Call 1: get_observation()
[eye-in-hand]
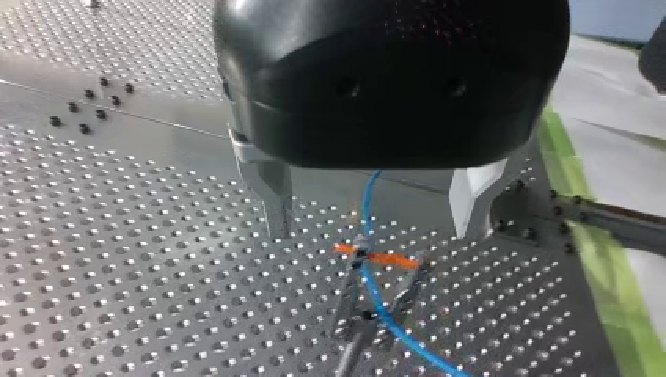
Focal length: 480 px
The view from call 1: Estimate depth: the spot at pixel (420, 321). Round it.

15 in.

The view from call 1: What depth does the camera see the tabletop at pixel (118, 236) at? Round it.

15 in.

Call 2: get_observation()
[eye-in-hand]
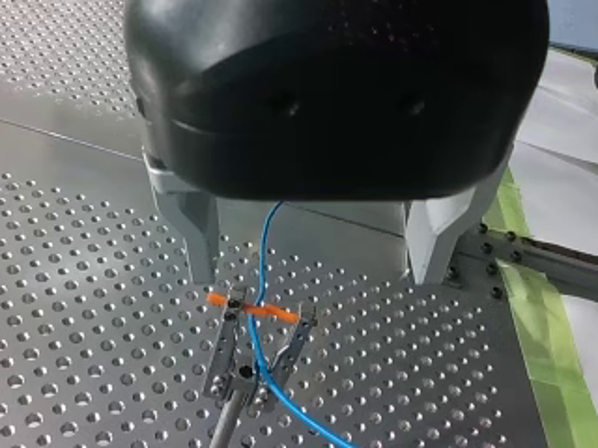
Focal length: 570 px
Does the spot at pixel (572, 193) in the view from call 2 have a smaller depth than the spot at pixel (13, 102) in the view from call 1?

No.

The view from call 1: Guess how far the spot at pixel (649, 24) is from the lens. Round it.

43 in.

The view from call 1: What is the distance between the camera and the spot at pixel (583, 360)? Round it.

15 in.

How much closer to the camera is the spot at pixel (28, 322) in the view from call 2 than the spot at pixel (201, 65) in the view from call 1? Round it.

11 in.

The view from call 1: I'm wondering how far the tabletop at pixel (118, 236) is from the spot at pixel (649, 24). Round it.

48 in.

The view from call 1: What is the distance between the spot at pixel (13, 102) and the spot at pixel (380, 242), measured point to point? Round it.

16 in.

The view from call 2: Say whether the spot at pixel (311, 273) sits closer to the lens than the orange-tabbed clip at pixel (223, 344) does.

No.

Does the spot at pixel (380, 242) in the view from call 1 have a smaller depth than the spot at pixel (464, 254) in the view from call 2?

Yes.

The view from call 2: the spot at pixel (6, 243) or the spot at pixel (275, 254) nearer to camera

The spot at pixel (6, 243).

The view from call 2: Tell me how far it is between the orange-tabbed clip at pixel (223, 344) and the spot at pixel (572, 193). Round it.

23 in.

